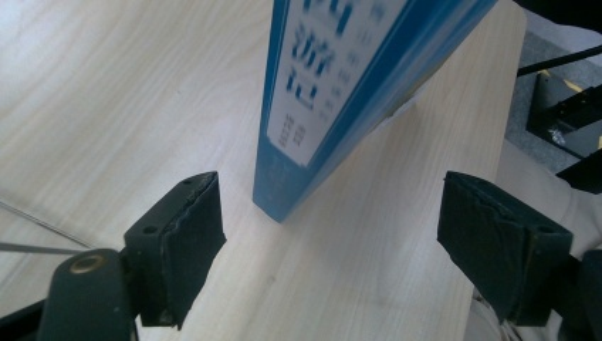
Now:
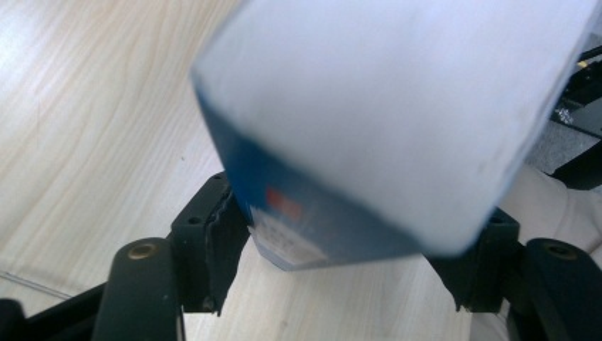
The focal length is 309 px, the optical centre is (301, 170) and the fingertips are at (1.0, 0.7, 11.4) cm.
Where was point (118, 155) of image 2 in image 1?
[107, 78]
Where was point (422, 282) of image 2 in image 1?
[424, 252]
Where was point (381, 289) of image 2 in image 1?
[380, 254]
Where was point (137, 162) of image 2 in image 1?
[127, 88]
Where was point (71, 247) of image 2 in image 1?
[41, 168]
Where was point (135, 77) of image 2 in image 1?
[136, 1]
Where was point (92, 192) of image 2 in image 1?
[73, 113]
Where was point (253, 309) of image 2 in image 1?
[239, 258]
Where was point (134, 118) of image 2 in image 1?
[130, 43]
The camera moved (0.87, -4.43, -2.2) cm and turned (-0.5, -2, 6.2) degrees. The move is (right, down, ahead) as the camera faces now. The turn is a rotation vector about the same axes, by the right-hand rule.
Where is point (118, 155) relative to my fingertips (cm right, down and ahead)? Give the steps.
Same point in image 1: (107, 78)
Lens distortion: small
Corrected for the turn = (107, 78) rotated by (0.5, 2, -6.2) degrees = (113, 98)
Parallax in y = 98 - 155 = -57 px
Pixels from centre = 98 - 170 = -72 px
Depth = (focal length * move down - pixels from centre * move ahead) / parallax = (309 * (-4.43) - (-72) * (-2.2)) / (-57) = (-1368.87 - 158.4) / (-57) = -1527.27 / (-57) = 26.8 cm
Right of the camera = (x - centre x) * depth / focal length = (118 - 301) * 26.8 / 309 = -15.9 cm
Down from the camera = (y - centre y) * depth / focal length = (155 - 170) * 26.8 / 309 = -1.3 cm
Offset = (right, down, depth) - fingertips = (-15.9, -1.3, 26.8) - (1.0, 0.7, 11.4) = (-16.9, -2.0, 15.4) cm
Between the fingers? no
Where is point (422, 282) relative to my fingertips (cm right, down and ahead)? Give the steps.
Same point in image 1: (424, 252)
Lens distortion: small
Corrected for the turn = (424, 252) rotated by (0.5, 2, -6.2) degrees = (445, 236)
Parallax in y = 236 - 282 = -46 px
Pixels from centre = 236 - 170 = 66 px
Depth = (focal length * move down - pixels from centre * move ahead) / parallax = (309 * (-4.43) - 66 * (-2.2)) / (-46) = (-1368.87 - (-145.2)) / (-46) = -1223.67 / (-46) = 26.6 cm
Right of the camera = (x - centre x) * depth / focal length = (422 - 301) * 26.6 / 309 = 10.4 cm
Down from the camera = (y - centre y) * depth / focal length = (282 - 170) * 26.6 / 309 = 9.6 cm
Offset = (right, down, depth) - fingertips = (10.4, 9.6, 26.6) - (1.0, 0.7, 11.4) = (9.4, 8.9, 15.2) cm
Between the fingers? no
